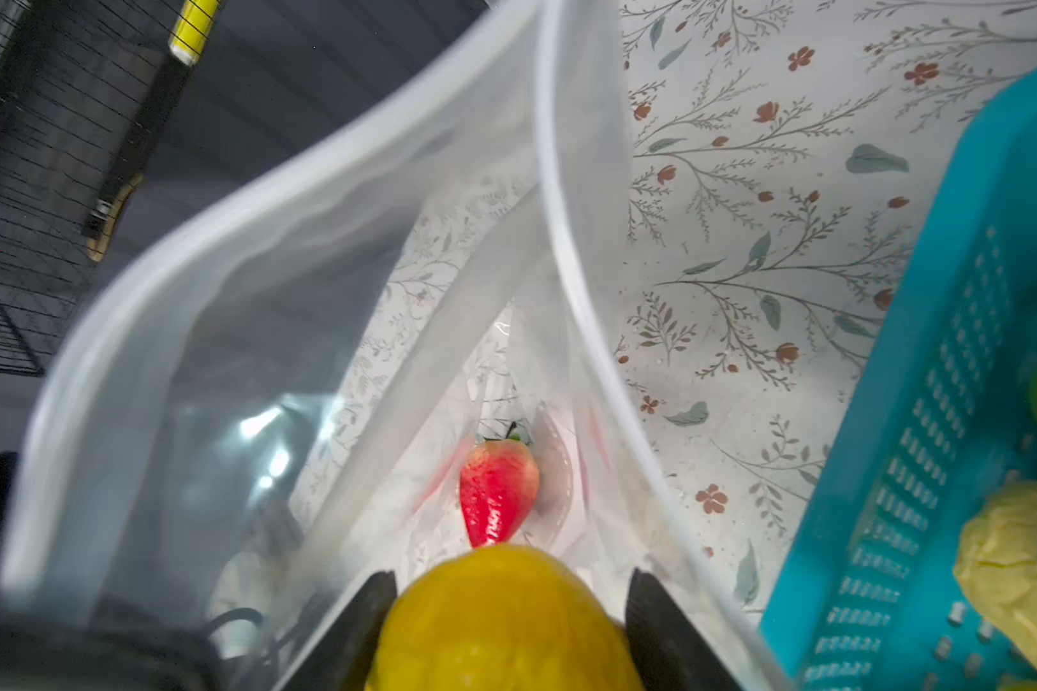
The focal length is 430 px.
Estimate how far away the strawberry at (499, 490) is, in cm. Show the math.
Physical size ≈ 5.5 cm
Opposite edges: (460, 499), (538, 482)
Size in pixels = √((538 − 460)² + (499 − 482)²) = 80 px
Depth = focal length × physical size / size in pixels = 430 × 5.5 / 80 = 29.6 cm
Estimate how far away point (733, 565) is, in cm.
24.3
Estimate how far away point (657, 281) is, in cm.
32.4
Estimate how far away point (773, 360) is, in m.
0.260
